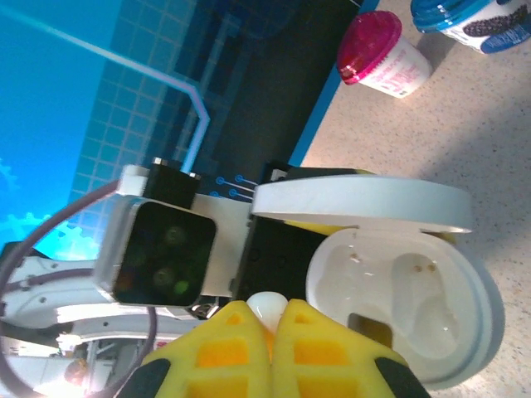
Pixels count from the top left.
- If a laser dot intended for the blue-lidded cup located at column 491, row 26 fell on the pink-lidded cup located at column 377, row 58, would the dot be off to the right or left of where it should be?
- left
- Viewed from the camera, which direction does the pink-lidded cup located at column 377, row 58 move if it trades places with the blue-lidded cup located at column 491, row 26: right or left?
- right
